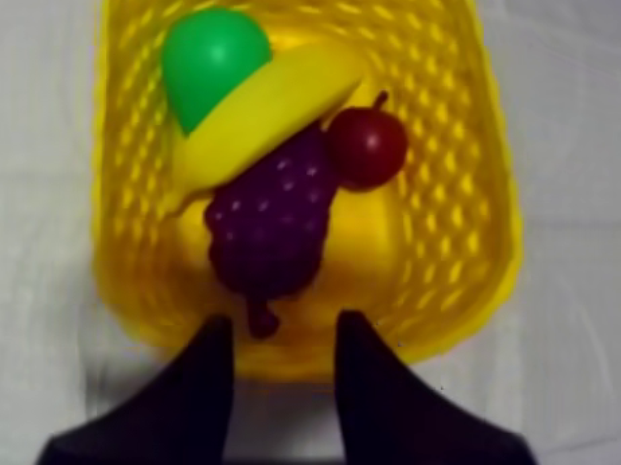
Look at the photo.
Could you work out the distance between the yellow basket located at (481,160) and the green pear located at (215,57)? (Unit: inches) 5.6 in
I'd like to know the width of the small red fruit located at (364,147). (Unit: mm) 43 mm
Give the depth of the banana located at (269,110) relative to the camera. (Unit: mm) 243 mm
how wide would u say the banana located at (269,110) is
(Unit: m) 0.035 m
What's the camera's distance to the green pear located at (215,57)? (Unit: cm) 25.0 cm
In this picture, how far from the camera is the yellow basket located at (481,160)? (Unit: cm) 24.4 cm
